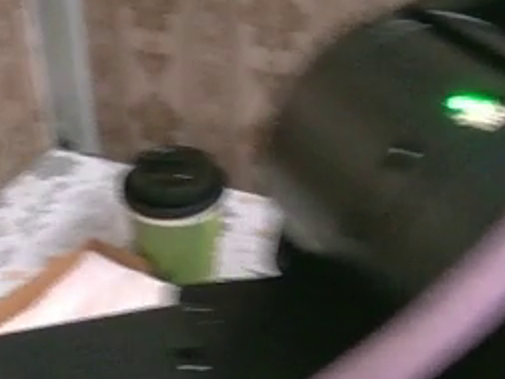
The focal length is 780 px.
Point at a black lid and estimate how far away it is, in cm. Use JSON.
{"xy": [173, 181], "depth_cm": 61.3}
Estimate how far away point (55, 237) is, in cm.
77.4
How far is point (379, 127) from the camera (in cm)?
14.1
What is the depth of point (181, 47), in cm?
83.5
